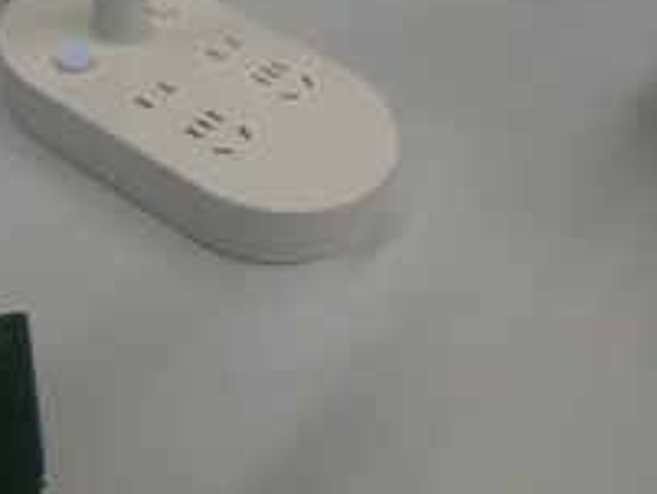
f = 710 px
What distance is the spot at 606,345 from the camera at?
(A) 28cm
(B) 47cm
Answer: A
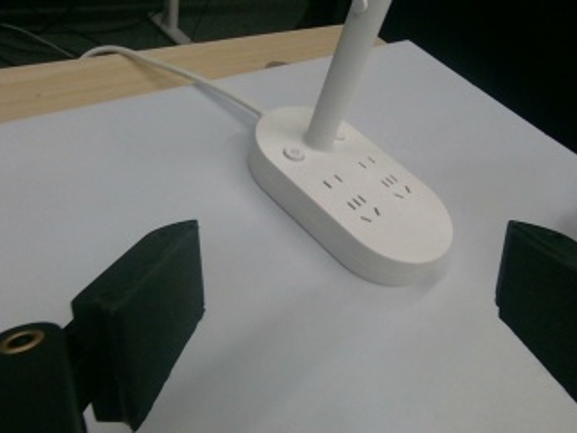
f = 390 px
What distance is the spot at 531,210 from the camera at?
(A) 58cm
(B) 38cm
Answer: B
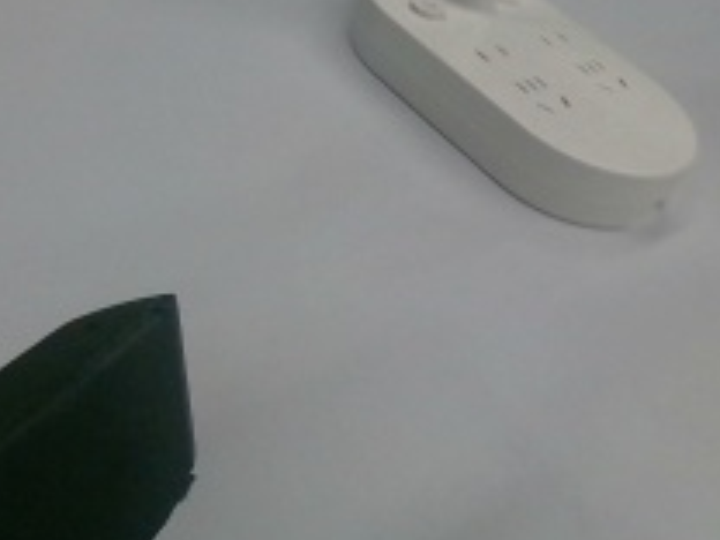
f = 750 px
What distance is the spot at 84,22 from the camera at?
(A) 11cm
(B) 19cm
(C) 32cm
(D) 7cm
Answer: C
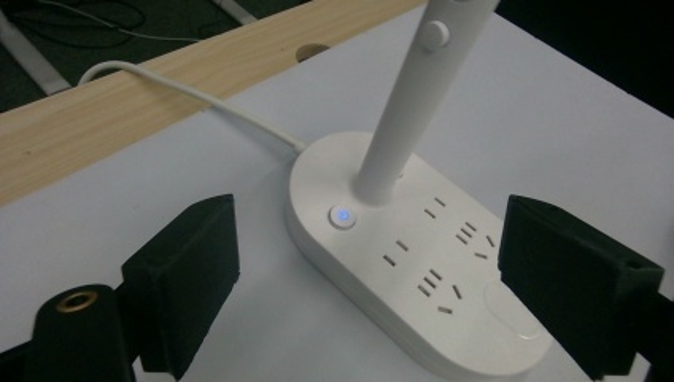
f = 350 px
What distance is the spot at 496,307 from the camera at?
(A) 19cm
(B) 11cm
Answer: A
